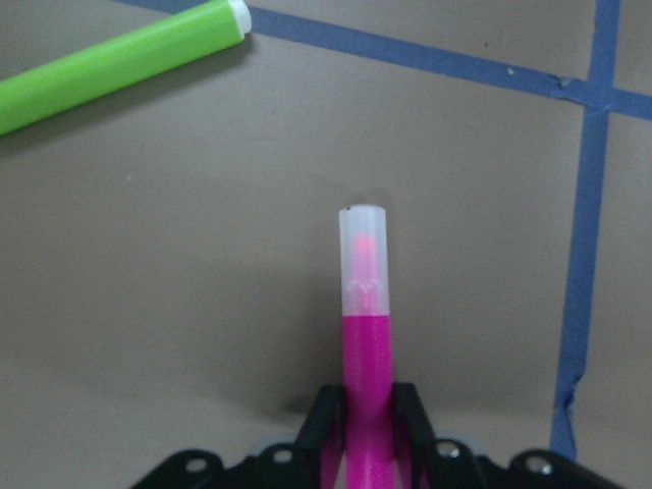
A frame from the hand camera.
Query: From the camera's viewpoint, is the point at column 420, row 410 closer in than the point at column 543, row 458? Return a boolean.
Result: False
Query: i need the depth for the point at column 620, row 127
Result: Roughly 7.0 inches.
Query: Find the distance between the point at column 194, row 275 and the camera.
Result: That's 6.3 inches.
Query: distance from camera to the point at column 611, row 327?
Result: Roughly 6.5 inches.
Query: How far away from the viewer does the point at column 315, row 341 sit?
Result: The point at column 315, row 341 sits about 6.2 inches away.
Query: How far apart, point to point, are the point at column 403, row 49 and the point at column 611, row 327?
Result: Estimated: 4.9 inches.
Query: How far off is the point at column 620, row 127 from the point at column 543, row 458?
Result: Best guess: 5.3 inches.
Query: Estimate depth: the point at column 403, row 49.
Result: Roughly 7.0 inches from the viewpoint.
